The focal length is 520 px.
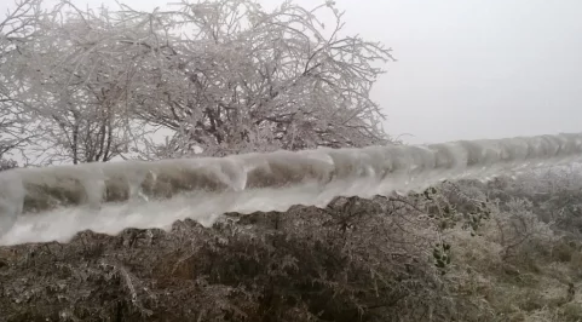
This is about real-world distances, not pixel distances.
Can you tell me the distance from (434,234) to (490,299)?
75cm

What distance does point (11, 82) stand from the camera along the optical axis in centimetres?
440

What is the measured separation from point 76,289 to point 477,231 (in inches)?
182

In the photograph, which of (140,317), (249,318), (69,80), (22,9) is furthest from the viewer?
(22,9)

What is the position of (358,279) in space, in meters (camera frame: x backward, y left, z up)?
(-3.51, -0.45, -0.79)

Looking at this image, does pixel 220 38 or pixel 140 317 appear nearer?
pixel 140 317

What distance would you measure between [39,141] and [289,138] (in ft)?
7.53

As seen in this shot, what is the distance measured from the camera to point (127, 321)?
262 cm

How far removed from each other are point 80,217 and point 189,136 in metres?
3.16

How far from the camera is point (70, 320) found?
8.29 ft

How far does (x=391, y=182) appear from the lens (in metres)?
1.02

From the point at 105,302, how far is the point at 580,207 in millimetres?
6226

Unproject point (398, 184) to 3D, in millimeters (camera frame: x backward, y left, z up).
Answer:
(-1041, -214, -47)

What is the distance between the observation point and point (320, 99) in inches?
162

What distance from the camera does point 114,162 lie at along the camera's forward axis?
0.74 m

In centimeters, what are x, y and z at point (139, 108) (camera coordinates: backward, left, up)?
(-406, 118, 41)

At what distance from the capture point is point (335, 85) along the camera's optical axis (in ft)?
14.2

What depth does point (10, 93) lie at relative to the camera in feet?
14.6

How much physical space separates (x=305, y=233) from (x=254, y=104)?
1176 mm

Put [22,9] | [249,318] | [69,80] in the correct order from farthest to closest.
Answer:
[22,9]
[69,80]
[249,318]

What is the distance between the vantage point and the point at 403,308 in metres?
3.44

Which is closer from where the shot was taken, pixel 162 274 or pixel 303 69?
pixel 162 274

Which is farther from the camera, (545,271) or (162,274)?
(545,271)
